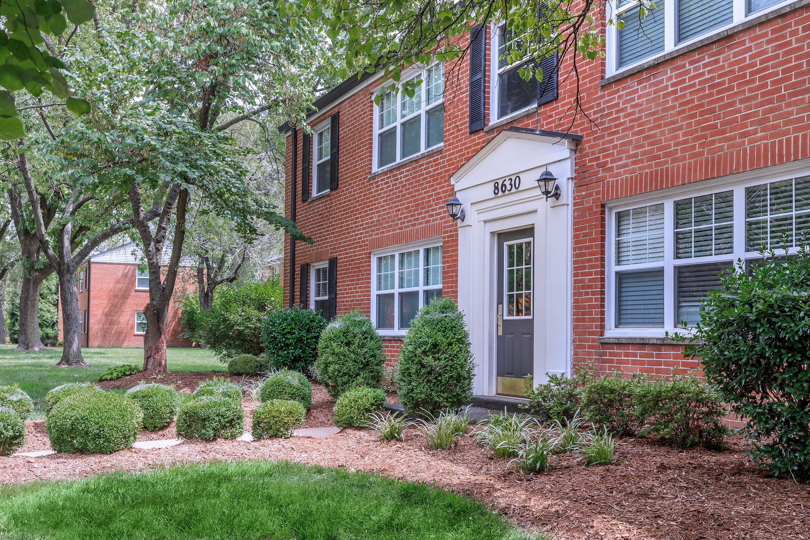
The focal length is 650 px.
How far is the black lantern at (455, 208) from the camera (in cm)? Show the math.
Edges: (453, 194), (463, 220)
Physical size ≈ 41.2 cm
Size in pixels = √((463 - 453)² + (220 - 194)²) = 28 px
Depth = focal length · physical size / size in pixels = 650 · 41.2 / 28 = 956.4 cm
